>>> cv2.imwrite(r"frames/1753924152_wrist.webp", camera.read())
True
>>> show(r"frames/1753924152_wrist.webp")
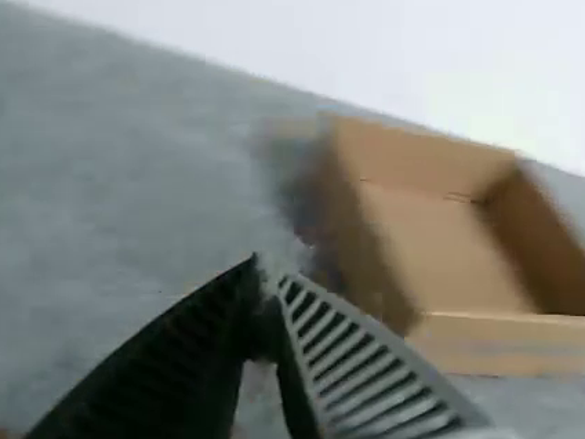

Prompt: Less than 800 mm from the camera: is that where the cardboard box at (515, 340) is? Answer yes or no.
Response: yes

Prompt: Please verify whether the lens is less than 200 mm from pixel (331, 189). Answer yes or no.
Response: no

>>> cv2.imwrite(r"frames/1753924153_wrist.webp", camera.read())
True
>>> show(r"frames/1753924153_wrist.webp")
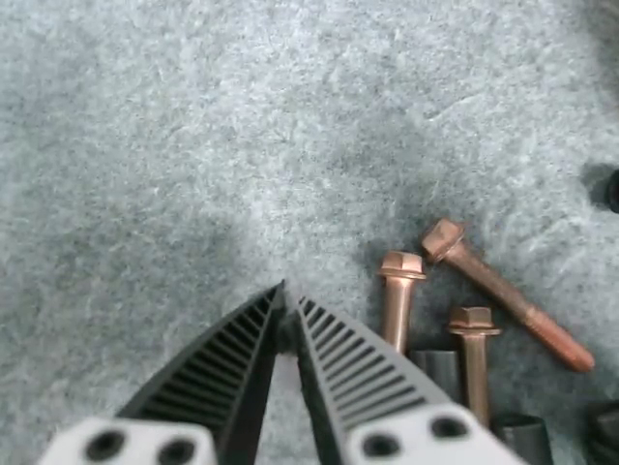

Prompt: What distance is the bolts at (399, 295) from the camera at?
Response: 156 mm from the camera.

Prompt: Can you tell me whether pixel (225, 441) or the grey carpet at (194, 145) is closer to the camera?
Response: That's pixel (225, 441).

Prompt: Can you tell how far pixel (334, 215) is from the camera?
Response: I'd estimate 172 mm.

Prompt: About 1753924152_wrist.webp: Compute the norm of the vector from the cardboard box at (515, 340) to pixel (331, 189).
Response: About 126 mm apart.

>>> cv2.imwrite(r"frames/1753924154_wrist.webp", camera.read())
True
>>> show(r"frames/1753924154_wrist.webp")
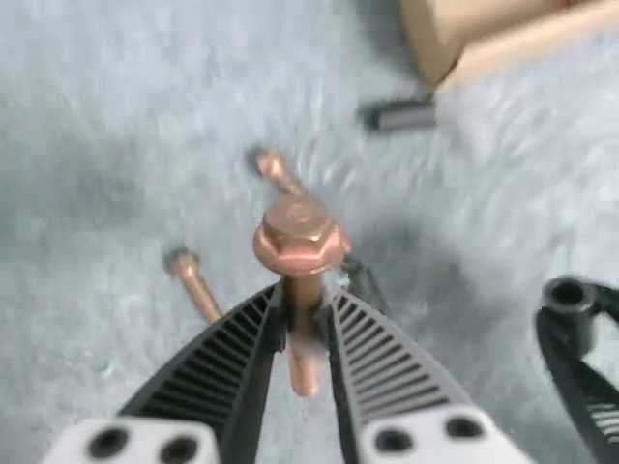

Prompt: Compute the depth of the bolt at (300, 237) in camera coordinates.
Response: Depth: 96 mm.

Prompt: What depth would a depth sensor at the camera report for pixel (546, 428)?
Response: I'd say 256 mm.

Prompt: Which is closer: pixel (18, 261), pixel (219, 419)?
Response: Pixel (219, 419) is nearer.

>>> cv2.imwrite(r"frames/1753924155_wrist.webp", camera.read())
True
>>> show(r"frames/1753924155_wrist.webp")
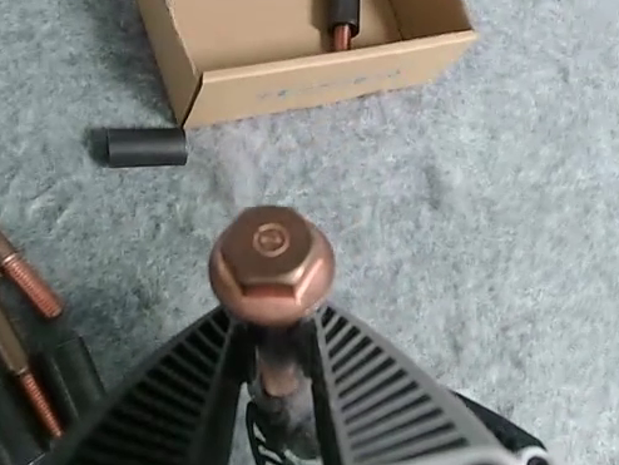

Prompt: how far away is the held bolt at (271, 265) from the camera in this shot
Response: It's about 90 mm away.

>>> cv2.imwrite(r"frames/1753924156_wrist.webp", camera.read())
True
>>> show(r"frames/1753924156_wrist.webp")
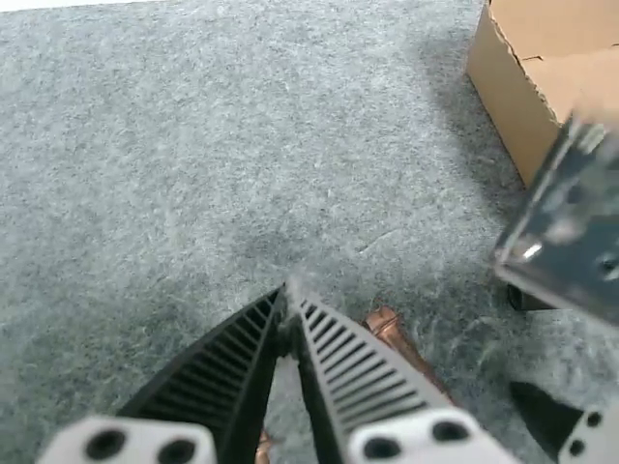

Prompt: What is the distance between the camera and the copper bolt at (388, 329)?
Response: Its depth is about 196 mm.

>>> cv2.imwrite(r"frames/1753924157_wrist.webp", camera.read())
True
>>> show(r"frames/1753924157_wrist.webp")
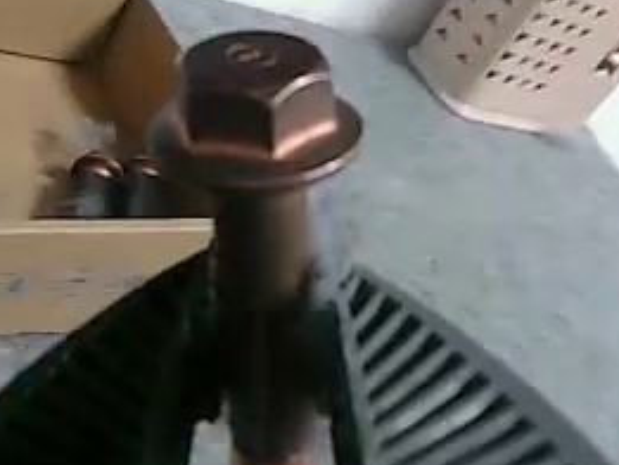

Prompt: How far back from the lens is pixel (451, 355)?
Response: Its depth is about 110 mm.

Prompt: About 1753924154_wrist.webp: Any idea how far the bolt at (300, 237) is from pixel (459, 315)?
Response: My estimate is 189 mm.

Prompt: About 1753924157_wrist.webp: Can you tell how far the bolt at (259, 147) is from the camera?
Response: I'd estimate 106 mm.

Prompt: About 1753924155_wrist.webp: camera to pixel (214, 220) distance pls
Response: I'd say 264 mm.

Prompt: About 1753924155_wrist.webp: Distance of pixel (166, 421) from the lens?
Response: Its depth is about 88 mm.

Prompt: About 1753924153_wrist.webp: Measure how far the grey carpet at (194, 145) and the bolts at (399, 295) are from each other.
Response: Around 101 mm.

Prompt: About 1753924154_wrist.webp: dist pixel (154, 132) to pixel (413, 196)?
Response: roughly 154 mm

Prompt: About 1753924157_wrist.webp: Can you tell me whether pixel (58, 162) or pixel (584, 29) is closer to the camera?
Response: Pixel (58, 162) is the nearer one.

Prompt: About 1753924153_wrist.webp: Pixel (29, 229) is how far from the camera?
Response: Pixel (29, 229) sits about 173 mm away.

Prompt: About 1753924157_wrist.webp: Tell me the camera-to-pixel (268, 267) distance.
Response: The depth is 115 mm.

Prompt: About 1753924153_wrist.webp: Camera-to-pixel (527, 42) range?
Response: 187 mm, roughly.

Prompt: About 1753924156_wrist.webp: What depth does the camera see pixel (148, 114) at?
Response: About 289 mm.

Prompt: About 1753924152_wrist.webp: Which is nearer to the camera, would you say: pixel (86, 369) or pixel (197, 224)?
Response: Going with pixel (86, 369).

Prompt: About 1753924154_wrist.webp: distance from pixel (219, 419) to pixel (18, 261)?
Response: It comes to 227 mm.

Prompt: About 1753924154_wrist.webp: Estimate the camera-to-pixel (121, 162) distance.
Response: The camera is 251 mm from pixel (121, 162).

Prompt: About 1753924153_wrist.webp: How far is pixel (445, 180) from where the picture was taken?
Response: Its depth is about 174 mm.

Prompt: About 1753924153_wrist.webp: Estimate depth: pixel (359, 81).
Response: Roughly 184 mm.

